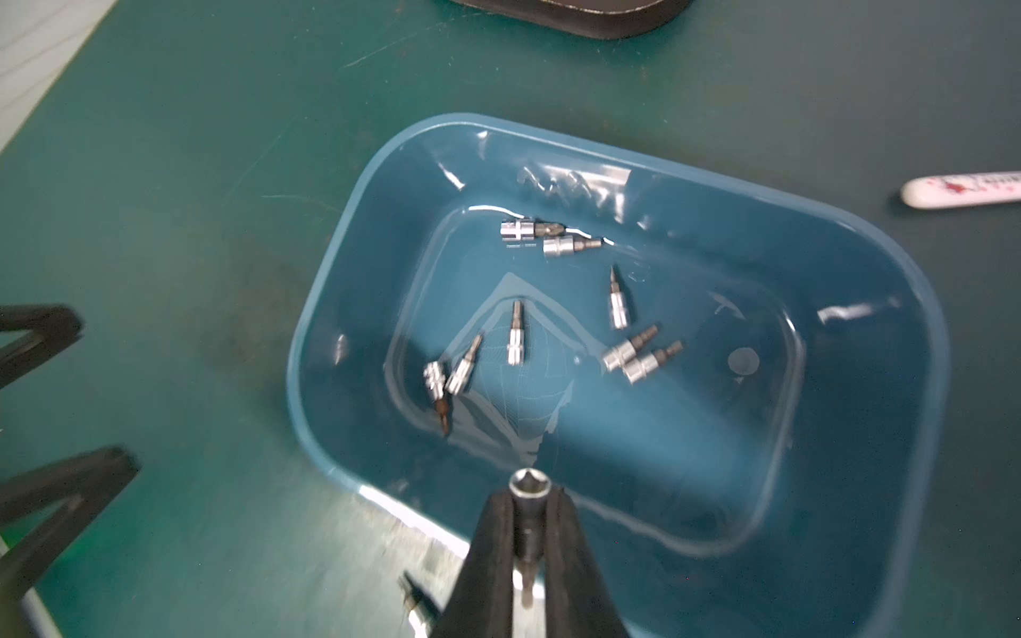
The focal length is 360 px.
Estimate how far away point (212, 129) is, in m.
0.29
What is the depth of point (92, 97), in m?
0.31
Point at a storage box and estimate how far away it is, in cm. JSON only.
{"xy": [359, 288], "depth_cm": 19.2}
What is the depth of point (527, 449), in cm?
20.7
